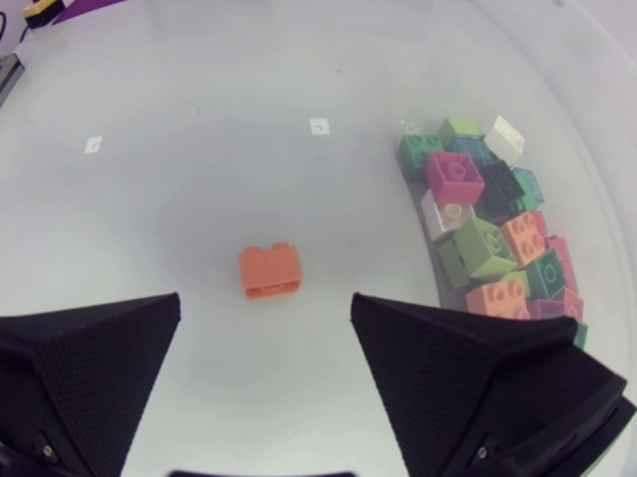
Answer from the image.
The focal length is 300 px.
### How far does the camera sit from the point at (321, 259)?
19.3 cm.

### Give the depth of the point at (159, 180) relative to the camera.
I'd say 19.6 cm.

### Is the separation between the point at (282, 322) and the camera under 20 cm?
Yes.

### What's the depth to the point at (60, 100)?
Approximately 21.6 cm.

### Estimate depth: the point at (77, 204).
I'd estimate 17.8 cm.

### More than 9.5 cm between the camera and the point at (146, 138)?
Yes.

